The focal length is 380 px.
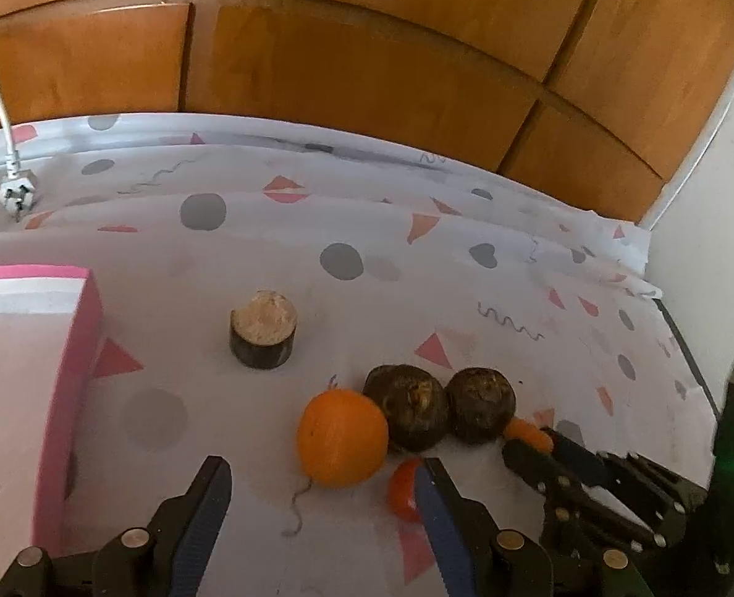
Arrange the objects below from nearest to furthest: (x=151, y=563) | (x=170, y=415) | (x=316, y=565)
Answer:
(x=151, y=563), (x=316, y=565), (x=170, y=415)

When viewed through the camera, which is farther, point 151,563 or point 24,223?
point 24,223

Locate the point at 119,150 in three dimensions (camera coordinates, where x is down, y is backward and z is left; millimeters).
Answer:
(-146, -273, 215)

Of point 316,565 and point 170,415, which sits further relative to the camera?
point 170,415

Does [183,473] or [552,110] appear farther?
[552,110]

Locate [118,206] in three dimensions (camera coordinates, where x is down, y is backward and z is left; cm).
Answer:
(-7.0, -21.2, 16.3)

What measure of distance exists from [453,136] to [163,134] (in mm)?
315

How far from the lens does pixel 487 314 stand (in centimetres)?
27.9

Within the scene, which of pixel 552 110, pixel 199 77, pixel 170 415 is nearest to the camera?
pixel 170 415

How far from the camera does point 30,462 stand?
9.7 centimetres

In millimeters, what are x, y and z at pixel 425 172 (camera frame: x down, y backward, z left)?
(-140, -403, -66)

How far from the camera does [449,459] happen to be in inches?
7.14

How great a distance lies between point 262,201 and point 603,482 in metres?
0.279

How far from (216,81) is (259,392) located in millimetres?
309

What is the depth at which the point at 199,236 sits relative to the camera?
226 mm

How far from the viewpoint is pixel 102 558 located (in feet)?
0.161

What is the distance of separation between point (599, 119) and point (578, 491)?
1.644 feet

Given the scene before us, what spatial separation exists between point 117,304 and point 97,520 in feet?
0.376

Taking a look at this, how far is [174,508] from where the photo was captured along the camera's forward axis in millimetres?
72

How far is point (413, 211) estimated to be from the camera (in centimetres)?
29.2

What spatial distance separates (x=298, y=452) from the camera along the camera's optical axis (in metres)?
0.144

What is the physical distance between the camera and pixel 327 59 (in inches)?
12.72

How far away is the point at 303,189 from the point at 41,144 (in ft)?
0.850
